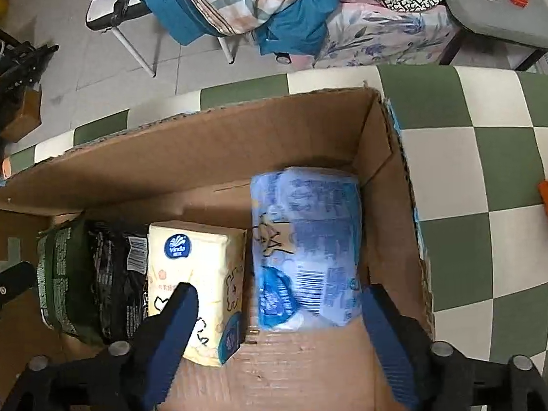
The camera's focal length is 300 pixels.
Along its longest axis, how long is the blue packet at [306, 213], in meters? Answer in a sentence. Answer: Measured end to end, the blue packet at [306, 213] is approximately 0.099 meters.
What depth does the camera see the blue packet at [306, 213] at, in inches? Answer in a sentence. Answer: The range from the camera to the blue packet at [306, 213] is 7.0 inches.
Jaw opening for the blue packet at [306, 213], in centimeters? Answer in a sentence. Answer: From the image, the width of the blue packet at [306, 213] is estimated at 6.6 centimeters.
